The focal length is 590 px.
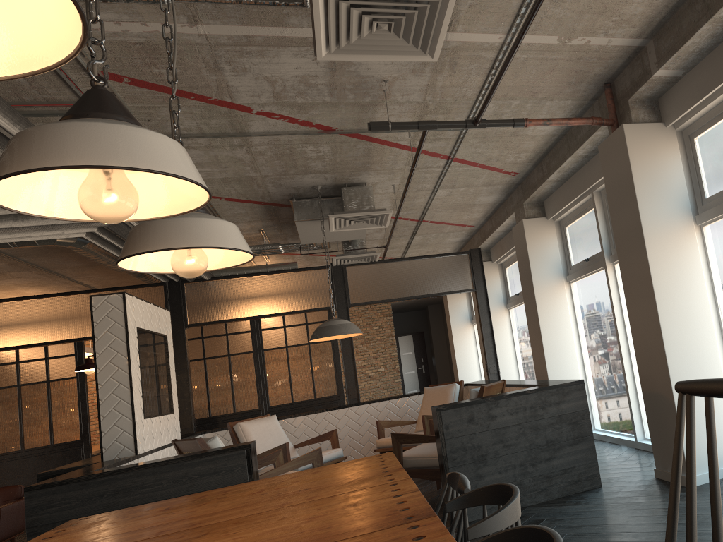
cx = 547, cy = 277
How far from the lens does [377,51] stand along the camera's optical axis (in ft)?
9.68

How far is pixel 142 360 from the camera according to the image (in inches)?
195

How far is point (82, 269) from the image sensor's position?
7627 mm

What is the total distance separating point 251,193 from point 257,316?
96.9 inches

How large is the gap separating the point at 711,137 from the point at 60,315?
7.69 meters

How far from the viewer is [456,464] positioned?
4.18 meters

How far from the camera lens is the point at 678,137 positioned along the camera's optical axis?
459 centimetres

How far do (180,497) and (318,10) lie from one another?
206 cm

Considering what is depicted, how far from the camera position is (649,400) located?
14.8ft

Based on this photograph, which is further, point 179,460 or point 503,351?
point 503,351

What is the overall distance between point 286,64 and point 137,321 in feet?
9.15

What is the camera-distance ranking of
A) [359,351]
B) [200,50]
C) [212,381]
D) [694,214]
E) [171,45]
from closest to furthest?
1. [171,45]
2. [200,50]
3. [694,214]
4. [212,381]
5. [359,351]

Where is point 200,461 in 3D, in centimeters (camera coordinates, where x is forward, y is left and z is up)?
(368, 217, -116)

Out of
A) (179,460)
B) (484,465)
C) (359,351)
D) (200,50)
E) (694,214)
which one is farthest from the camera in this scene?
(359,351)

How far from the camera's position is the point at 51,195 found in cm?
122

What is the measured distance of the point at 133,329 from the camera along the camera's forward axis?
481cm

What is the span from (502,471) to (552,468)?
0.39 metres

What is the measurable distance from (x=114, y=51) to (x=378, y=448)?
442 centimetres

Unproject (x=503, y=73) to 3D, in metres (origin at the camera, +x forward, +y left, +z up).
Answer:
(3.48, 0.27, 1.20)

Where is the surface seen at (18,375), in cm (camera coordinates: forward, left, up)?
(764, 689, -129)

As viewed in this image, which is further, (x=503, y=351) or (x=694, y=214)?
(x=503, y=351)

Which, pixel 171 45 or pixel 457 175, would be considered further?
pixel 457 175

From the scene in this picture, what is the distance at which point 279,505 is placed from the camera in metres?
1.75
